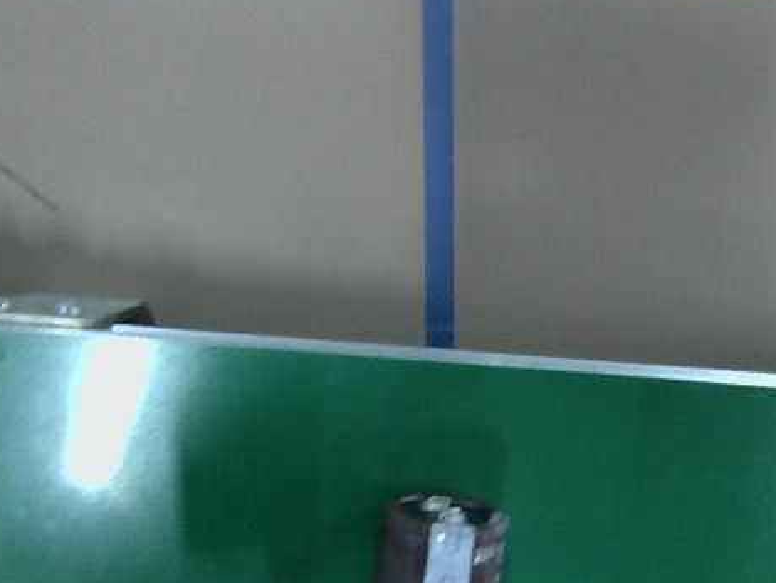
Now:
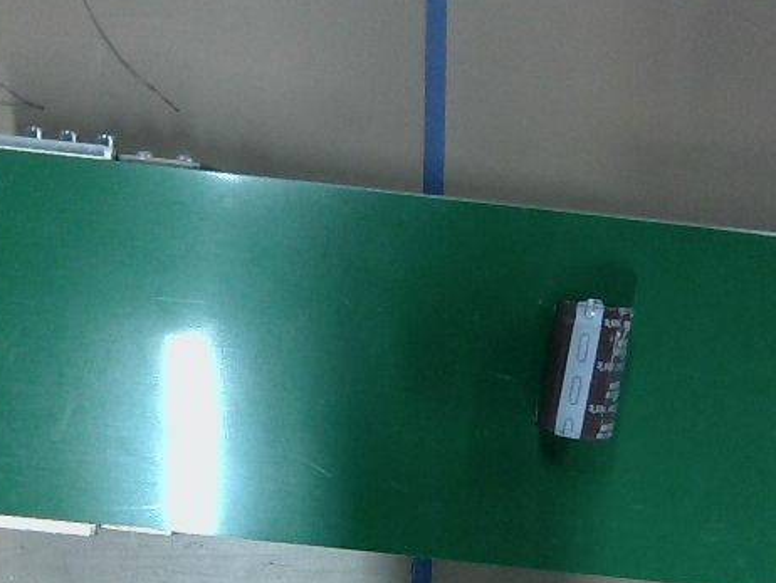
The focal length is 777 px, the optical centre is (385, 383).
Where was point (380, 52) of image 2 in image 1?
[359, 125]
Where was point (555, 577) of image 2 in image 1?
out of view
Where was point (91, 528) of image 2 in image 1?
out of view
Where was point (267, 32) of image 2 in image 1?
[190, 94]
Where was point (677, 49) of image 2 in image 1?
[763, 124]
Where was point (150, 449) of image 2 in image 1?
out of view
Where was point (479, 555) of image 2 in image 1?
out of view
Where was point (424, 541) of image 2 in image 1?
out of view
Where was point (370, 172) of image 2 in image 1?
[348, 295]
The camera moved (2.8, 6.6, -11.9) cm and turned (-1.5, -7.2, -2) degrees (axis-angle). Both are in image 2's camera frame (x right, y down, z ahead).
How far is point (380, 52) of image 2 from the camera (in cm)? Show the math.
Match in image 1: (359, 125)
Lens distortion: small
Without the rotation = (359, 125) rotated by (1.5, 7.2, 2) degrees = (467, 102)
Disparity in x = 467 - 380 = 87 px
Pixels from centre = 467 - 385 = 82 px
Depth = (focal length * move right - pixels from centre * move ahead) / disparity = (777 * 2.8 - 82 * (-11.9)) / 87 = (2175.6 - (-975.8)) / 87 = 3151.4 / 87 = 36.2 cm
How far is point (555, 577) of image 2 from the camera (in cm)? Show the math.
Match in image 1: out of view, so can't triangulate
Estimated depth ≈ 41.0 cm
